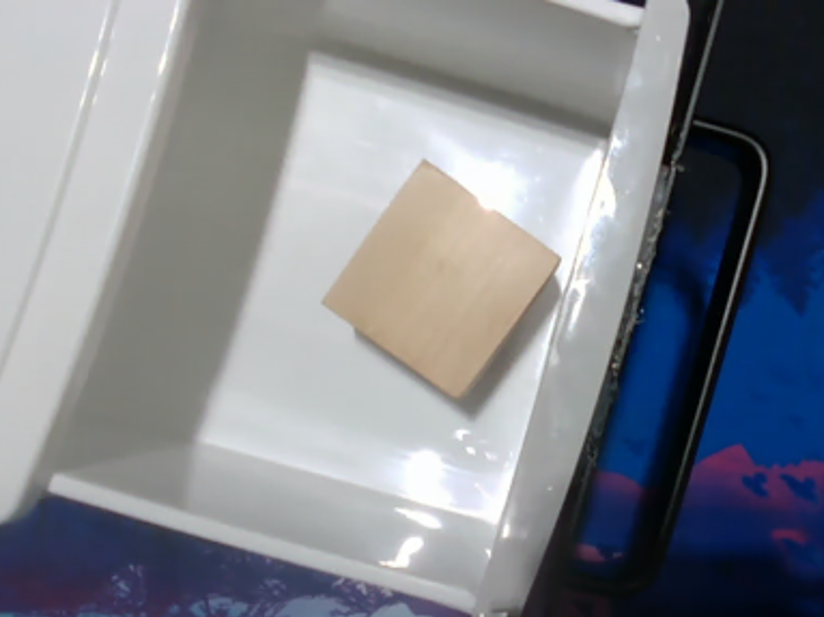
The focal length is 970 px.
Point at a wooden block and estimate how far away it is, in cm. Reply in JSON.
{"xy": [446, 271], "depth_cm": 27.2}
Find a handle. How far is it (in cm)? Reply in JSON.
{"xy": [730, 142], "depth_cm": 26.2}
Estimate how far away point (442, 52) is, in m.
0.299
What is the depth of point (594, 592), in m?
0.428
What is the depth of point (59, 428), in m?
0.231
